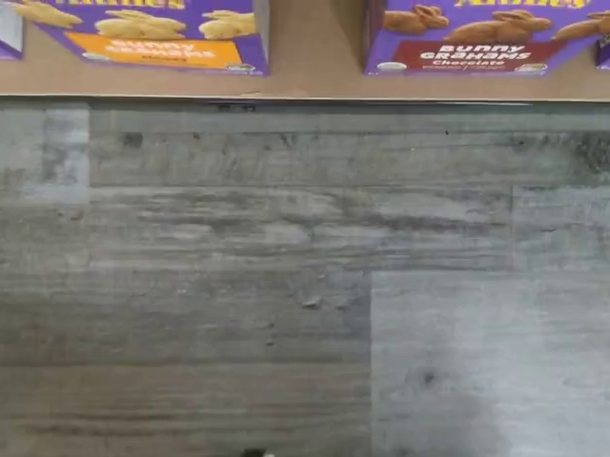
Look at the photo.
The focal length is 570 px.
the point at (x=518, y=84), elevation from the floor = 7.1cm
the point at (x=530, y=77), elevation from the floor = 7.2cm
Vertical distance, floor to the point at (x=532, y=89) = 7.0cm
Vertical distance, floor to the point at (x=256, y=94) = 6.7cm
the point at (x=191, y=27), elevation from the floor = 17.6cm
